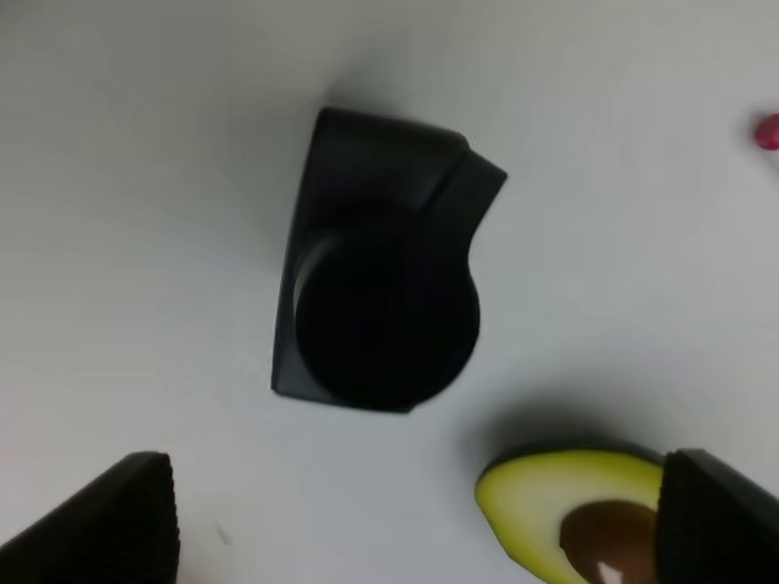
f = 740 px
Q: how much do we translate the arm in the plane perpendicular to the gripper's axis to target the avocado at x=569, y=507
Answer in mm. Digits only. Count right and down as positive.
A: 63, 108
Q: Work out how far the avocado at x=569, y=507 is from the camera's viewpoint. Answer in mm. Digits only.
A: 282
